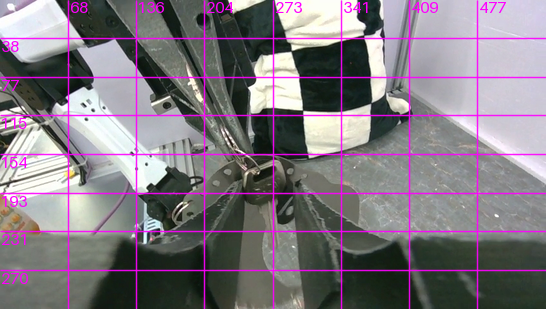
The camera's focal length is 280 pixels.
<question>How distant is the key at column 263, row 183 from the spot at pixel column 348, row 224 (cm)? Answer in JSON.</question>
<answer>{"result_cm": 6.6}</answer>
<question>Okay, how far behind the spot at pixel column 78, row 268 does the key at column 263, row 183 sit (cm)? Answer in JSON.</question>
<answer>{"result_cm": 11.6}</answer>
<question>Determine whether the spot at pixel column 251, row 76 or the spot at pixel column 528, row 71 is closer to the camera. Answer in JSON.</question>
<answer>{"result": "spot at pixel column 251, row 76"}</answer>
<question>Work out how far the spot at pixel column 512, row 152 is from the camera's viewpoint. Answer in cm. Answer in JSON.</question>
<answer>{"result_cm": 64.1}</answer>
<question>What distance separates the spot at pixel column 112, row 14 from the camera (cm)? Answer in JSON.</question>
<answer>{"result_cm": 15.1}</answer>
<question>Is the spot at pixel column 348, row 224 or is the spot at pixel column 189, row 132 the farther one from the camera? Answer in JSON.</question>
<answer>{"result": "spot at pixel column 189, row 132"}</answer>
